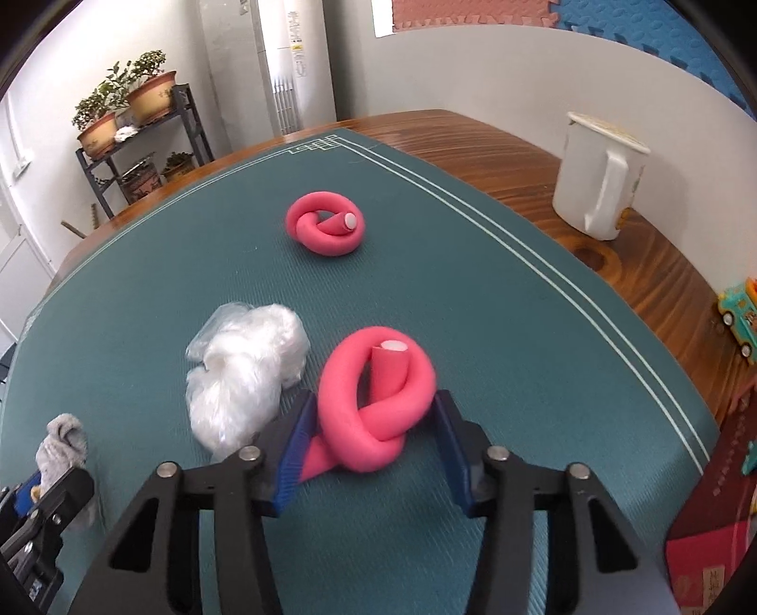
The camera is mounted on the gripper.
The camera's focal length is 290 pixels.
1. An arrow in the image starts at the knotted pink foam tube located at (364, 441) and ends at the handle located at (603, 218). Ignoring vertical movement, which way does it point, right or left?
right
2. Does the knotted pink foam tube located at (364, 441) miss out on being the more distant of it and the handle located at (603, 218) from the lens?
yes
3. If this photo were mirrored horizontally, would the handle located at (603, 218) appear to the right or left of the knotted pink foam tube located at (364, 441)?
left
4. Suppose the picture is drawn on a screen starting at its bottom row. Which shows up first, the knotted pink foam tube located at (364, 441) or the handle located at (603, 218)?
the knotted pink foam tube
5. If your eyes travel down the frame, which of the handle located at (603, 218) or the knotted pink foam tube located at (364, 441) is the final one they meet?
the knotted pink foam tube
